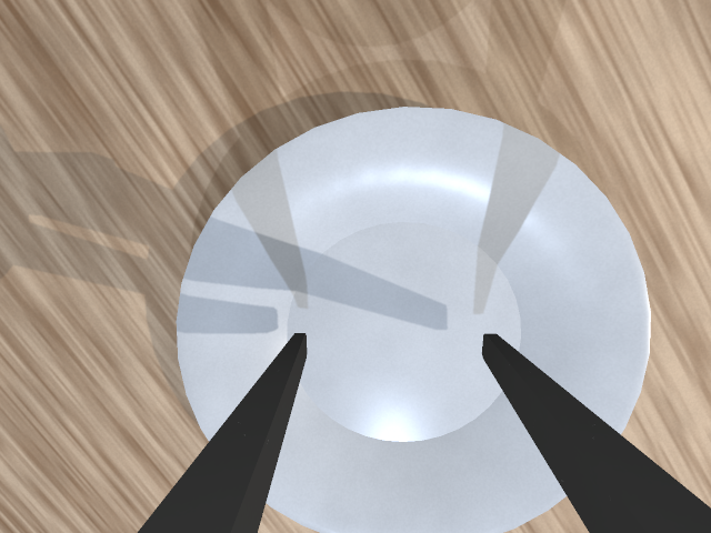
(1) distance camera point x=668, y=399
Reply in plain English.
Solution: It's 12.7 centimeters away.
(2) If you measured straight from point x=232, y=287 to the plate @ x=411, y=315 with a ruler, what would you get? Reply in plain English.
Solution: 5.9 centimeters
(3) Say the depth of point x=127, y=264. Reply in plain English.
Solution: Roughly 12.7 centimeters from the viewpoint.
